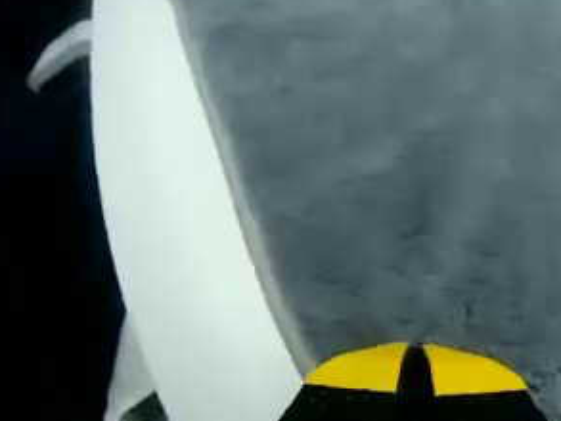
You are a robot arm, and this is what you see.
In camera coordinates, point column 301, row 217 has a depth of 15 cm.
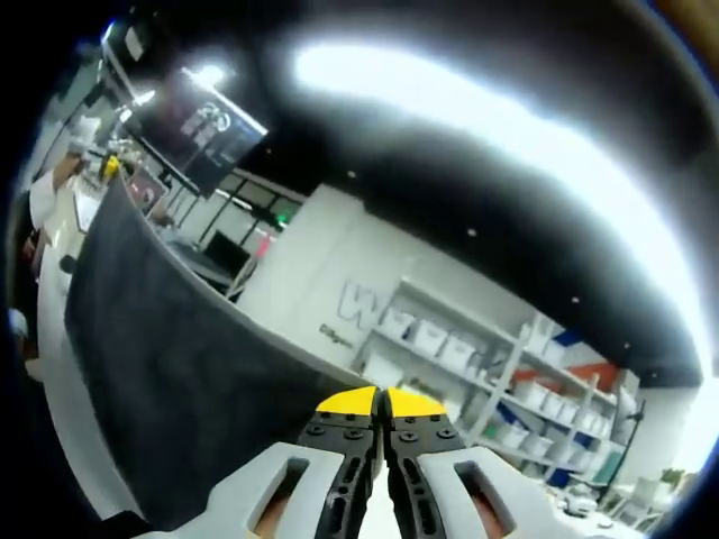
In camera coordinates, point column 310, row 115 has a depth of 219 cm.
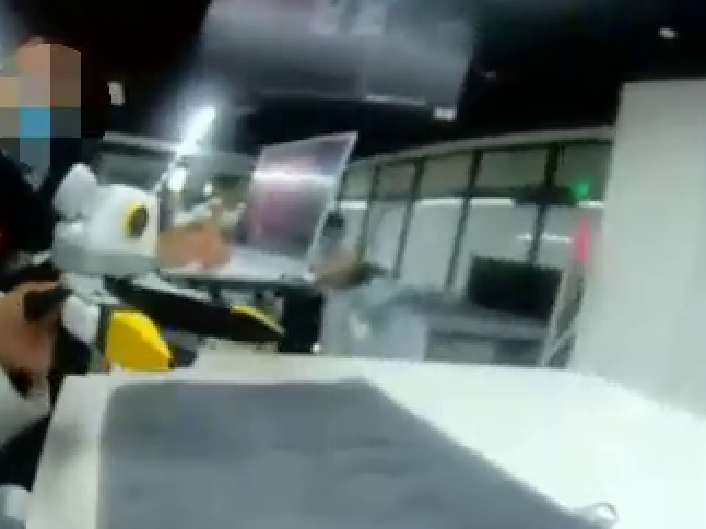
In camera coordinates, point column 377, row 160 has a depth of 654 cm.
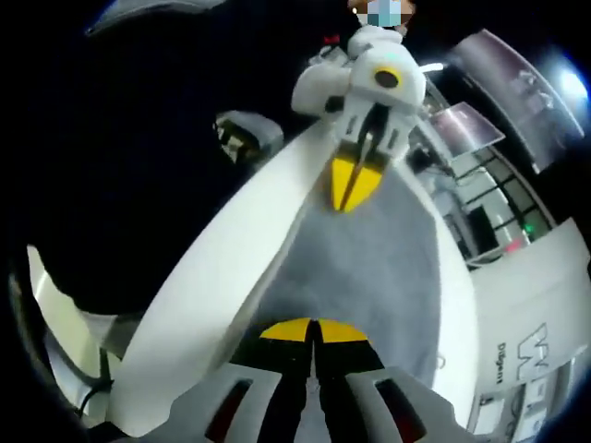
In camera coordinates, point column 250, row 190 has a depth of 15 cm.
